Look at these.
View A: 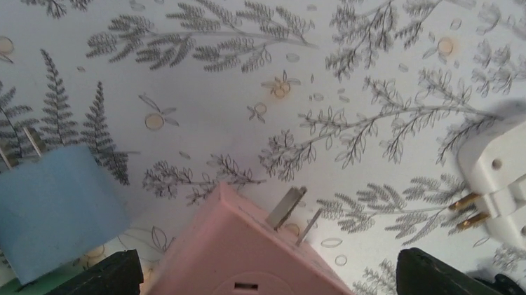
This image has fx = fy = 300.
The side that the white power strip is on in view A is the right.
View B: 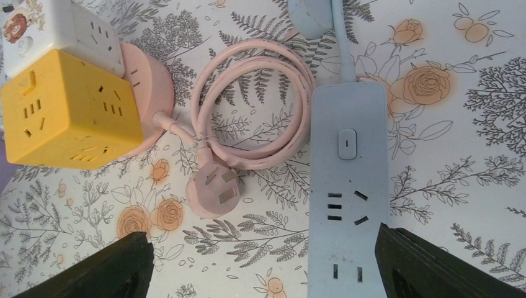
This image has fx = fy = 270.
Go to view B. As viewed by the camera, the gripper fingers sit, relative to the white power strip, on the left.
